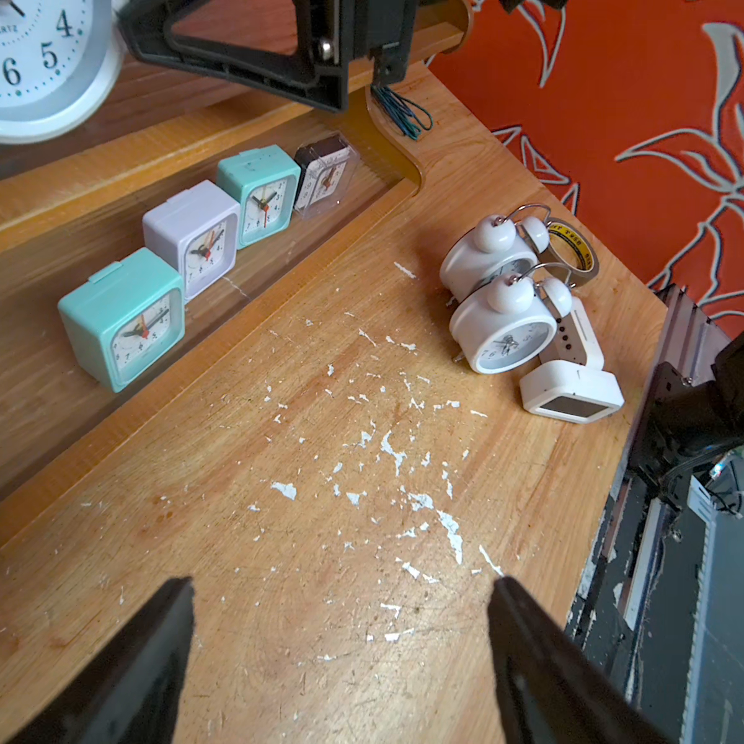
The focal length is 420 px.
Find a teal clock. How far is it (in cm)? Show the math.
Pixel: (124, 311)
Edges: (76, 356), (180, 275)
Apparent size = sqrt((180 - 76)^2 + (356 - 275)^2) = 132 px
Actual size ≈ 7.2 cm
Depth = focal length * actual size / apparent size = 420 * 7.2 / 132 = 22.9 cm
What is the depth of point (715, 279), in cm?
66.0
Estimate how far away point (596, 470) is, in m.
0.421
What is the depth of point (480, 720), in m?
0.275
